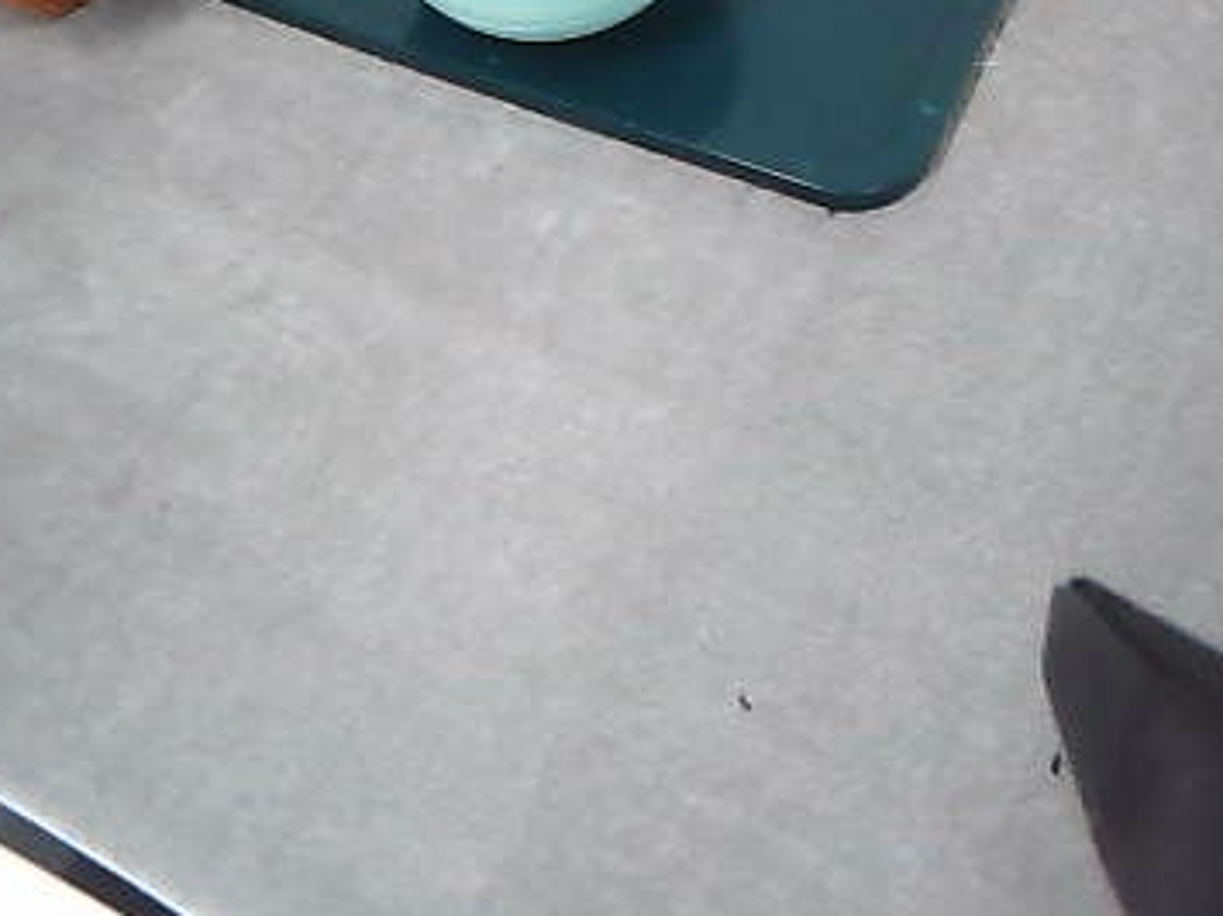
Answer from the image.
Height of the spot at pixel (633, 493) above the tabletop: 0 millimetres
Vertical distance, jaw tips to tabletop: 279 millimetres
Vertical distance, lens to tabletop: 399 millimetres
